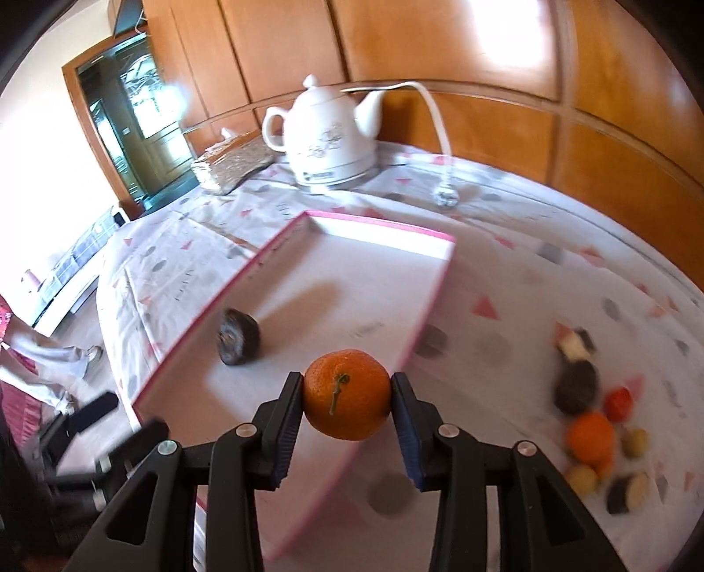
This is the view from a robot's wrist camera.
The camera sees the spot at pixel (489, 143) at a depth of three hundred ten millimetres.
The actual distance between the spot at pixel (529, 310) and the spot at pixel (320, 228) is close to two hundred forty-nine millimetres.
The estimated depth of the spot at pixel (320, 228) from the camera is three hundred nineteen millimetres.
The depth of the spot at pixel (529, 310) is two hundred six millimetres.
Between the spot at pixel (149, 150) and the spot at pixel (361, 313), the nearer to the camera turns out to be the spot at pixel (361, 313).
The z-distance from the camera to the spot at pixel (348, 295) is two hundred fifty millimetres.
